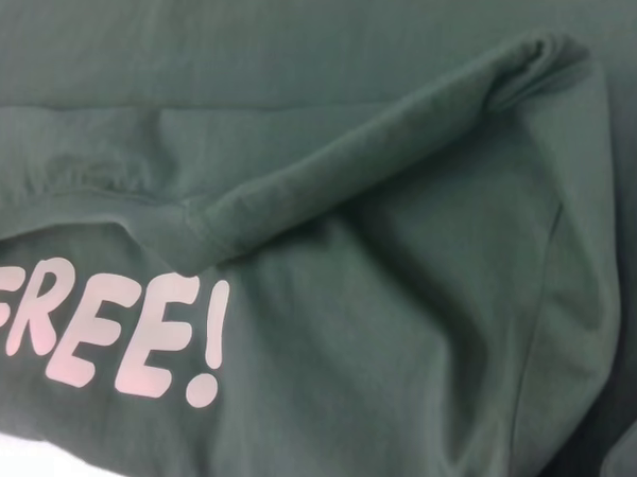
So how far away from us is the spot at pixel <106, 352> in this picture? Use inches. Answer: 11.5 inches from the camera.
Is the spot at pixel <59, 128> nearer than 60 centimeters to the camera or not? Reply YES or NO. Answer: YES
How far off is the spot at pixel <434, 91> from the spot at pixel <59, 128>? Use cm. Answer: Roughly 23.1 centimeters in a straight line.
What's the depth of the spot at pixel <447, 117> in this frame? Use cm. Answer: 22.8 centimeters from the camera.
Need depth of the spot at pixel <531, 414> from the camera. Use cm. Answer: Maybe 20.4 centimeters.
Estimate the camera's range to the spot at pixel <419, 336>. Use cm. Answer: Depth: 22.6 centimeters.
